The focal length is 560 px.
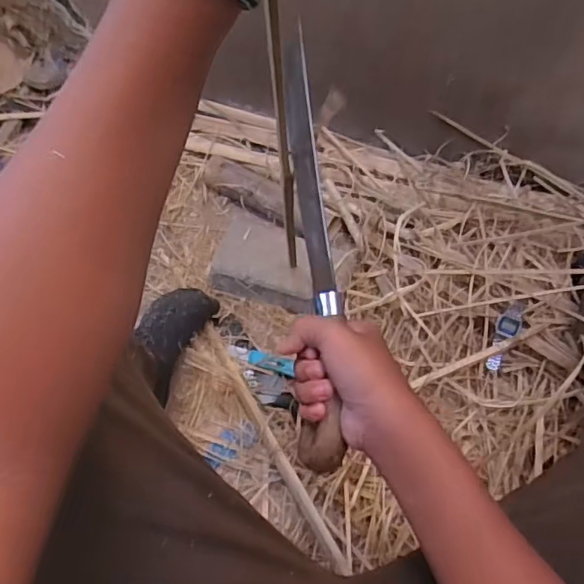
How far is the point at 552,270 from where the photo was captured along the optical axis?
0.855 metres

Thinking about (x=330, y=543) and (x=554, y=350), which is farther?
(x=554, y=350)

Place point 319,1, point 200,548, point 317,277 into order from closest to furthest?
point 200,548, point 317,277, point 319,1

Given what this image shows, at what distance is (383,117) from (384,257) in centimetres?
23.8

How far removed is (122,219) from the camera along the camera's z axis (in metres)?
0.235

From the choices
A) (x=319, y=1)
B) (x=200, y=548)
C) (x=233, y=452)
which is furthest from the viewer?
(x=319, y=1)

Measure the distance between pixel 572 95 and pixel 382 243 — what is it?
0.340 metres

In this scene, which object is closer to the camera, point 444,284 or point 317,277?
point 317,277

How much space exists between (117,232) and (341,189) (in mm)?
725

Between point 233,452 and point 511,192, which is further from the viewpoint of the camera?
point 511,192

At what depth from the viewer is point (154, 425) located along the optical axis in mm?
393

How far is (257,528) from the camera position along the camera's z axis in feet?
1.316

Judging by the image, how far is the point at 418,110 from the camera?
910 mm

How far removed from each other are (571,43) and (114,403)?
29.15 inches

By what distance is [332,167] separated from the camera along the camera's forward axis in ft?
3.149

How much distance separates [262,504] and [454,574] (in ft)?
1.358

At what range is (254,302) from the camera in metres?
0.861

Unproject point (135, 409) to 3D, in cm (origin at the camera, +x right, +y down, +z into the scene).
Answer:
(-10.8, 8.1, 38.7)

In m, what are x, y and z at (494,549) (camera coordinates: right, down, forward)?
(0.124, 0.158, 0.344)

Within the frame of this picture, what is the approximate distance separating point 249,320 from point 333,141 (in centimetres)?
36.7

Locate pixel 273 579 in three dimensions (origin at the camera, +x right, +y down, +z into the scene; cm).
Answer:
(-1.2, 19.5, 37.9)

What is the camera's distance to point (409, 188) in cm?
93.5

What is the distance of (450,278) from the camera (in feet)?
2.729
